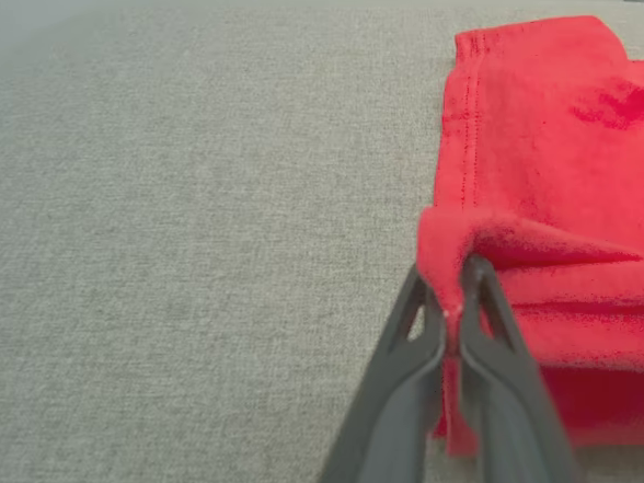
**Along the viewing direction, how far away is the point at (463,67) in millimeters? Answer in JSON.**
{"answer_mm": 270}

**Along the viewing direction, how far away is the point at (203,81) in millimeters? Answer in JSON.**
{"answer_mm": 309}

**Along the viewing direction, how far away is the point at (535,291) in millimeters? Answer in JSON.**
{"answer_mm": 103}

**Along the viewing direction, how far away is the point at (80,37) in millimeters? Answer in JSON.**
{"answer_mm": 392}

